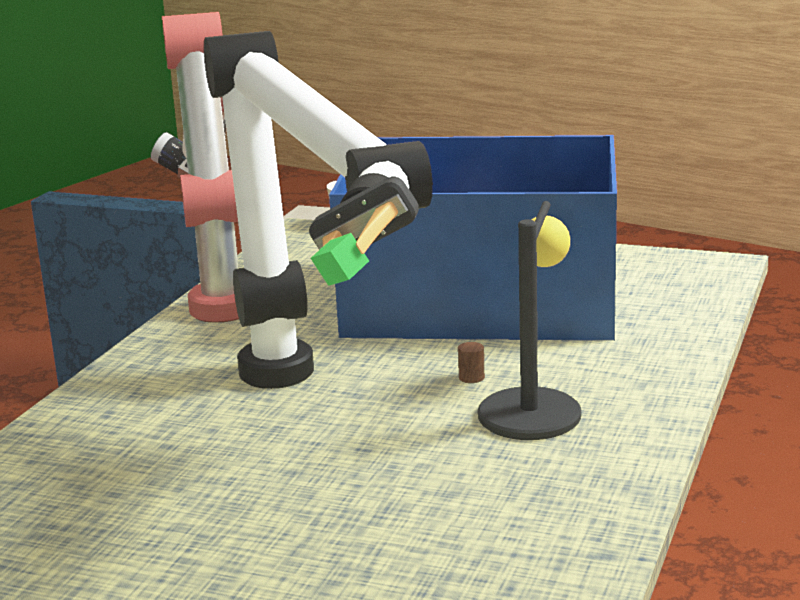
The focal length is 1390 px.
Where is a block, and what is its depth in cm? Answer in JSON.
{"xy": [339, 259], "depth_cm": 140.3}
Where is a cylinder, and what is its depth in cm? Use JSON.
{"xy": [471, 362], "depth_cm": 186.4}
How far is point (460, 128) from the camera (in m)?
5.516
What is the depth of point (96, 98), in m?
6.021
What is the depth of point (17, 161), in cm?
573.4
